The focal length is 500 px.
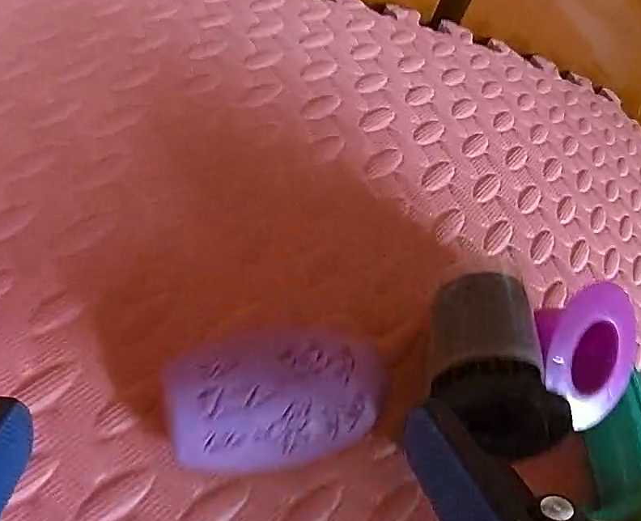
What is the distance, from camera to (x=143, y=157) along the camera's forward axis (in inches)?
7.79

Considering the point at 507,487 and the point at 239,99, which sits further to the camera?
the point at 239,99

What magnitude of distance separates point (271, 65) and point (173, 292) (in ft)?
0.474

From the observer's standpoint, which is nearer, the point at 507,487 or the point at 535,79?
the point at 507,487

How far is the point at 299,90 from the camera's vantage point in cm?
24.9

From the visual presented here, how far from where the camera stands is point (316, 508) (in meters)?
0.152

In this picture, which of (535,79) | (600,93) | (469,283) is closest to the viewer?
(469,283)

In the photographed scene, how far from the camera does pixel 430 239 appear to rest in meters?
0.225

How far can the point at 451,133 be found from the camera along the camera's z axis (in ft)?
0.888

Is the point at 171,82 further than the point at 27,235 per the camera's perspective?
Yes

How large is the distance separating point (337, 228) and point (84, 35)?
0.559 ft

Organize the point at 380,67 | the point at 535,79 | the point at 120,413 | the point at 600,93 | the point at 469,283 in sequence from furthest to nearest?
the point at 600,93 → the point at 535,79 → the point at 380,67 → the point at 469,283 → the point at 120,413

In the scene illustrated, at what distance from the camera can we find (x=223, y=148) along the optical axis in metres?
0.213

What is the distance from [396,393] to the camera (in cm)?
18.2

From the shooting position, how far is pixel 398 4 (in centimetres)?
33.5

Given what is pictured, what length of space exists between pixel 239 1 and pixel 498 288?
0.230 metres

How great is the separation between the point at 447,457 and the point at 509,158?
0.224 m

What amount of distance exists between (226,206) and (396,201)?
8.0cm

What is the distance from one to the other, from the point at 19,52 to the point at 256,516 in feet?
0.795

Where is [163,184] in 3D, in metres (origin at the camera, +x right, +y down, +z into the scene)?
(-0.064, -0.031, 0.194)

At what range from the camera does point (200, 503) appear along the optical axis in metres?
0.140

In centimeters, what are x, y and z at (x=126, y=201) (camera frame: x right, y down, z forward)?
(-7.6, -2.4, 18.5)

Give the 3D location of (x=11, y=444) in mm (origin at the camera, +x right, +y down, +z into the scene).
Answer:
(-67, 42, 90)
